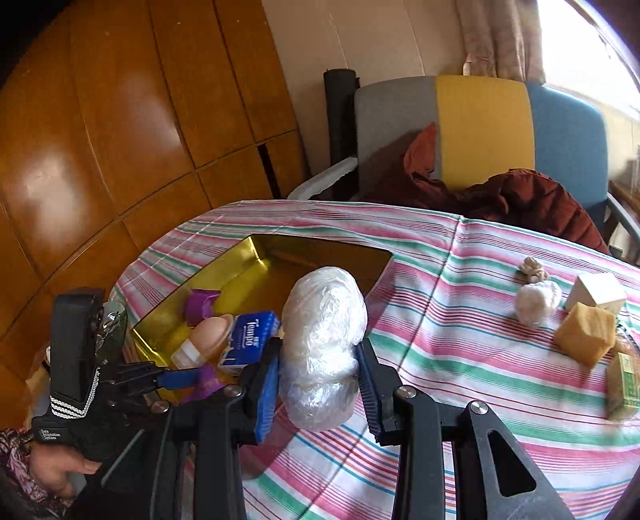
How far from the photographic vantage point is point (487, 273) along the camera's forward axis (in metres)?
0.275

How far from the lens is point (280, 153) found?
4.011ft

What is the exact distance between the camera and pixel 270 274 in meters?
0.394

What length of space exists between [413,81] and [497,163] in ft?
1.504

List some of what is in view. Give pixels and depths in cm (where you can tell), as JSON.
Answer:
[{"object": "white block", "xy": [596, 290]}, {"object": "beige knot", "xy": [534, 270]}, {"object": "green-yellow pack", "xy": [622, 384]}, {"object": "yellow block", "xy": [586, 334]}, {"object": "dark red jacket", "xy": [520, 196], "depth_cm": 41.2}, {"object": "tin", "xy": [256, 256], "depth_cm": 44.2}]

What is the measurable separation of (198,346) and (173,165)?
0.875 metres

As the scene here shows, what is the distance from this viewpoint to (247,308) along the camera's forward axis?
1.121 ft

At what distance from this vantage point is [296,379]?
0.099 meters

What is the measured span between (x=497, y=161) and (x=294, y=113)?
116.2cm

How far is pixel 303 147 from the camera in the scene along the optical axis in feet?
4.499

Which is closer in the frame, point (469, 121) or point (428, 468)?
point (428, 468)

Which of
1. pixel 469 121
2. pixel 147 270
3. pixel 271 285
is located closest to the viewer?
pixel 271 285

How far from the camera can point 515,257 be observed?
28.4 centimetres

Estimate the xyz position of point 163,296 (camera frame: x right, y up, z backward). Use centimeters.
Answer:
(-31.9, -3.4, -43.5)

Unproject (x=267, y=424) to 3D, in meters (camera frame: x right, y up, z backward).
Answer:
(-0.018, -0.051, -0.074)

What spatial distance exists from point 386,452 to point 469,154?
94.4 centimetres

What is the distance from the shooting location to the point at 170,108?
2.218 ft

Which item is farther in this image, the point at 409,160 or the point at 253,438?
the point at 409,160
